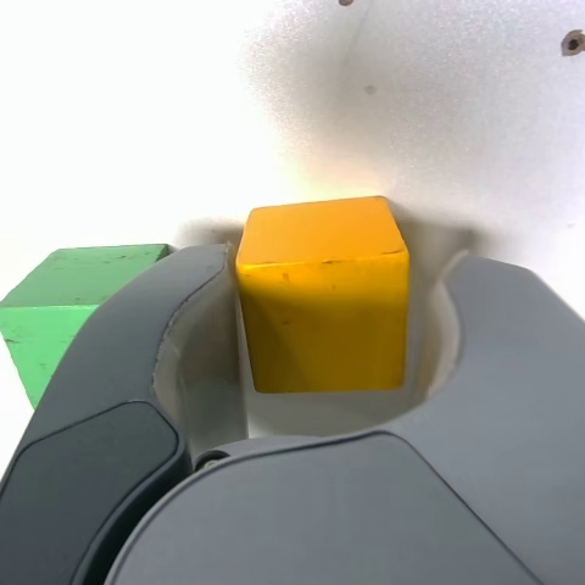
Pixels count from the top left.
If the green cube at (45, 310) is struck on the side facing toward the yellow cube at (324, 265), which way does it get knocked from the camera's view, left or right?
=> left
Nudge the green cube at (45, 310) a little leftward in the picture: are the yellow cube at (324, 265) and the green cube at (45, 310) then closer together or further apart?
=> further apart
